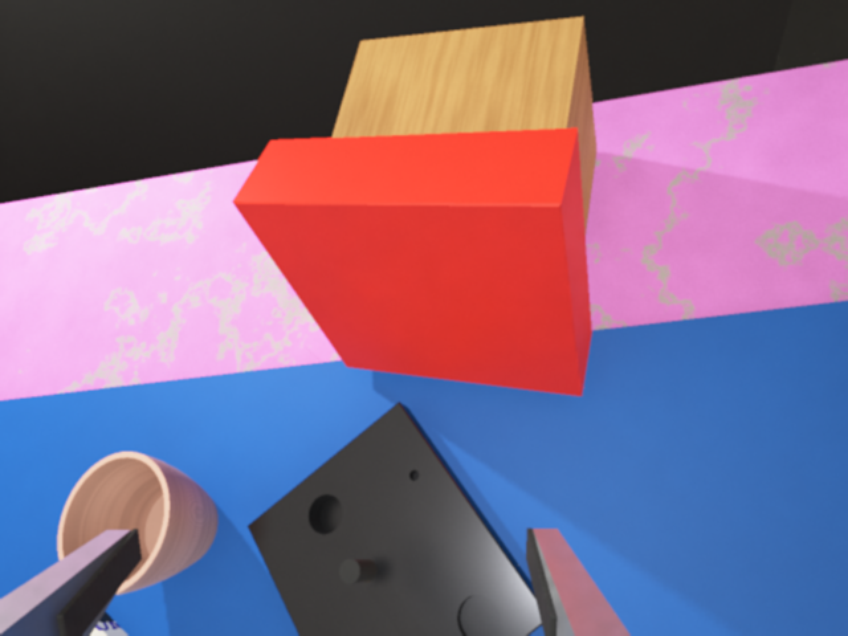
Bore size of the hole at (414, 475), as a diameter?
4 mm
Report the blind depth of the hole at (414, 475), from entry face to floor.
4 mm
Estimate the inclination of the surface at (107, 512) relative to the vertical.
12 deg
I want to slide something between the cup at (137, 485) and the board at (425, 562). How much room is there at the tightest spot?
18 mm
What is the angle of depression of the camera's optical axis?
61 deg
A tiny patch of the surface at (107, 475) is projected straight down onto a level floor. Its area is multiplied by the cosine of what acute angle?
84 deg
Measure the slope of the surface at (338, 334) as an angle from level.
75 deg
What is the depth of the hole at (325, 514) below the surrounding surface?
10 mm
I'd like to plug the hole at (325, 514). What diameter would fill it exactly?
15 mm
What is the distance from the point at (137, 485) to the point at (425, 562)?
135 mm
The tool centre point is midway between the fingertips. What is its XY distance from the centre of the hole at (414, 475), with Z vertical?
28 mm
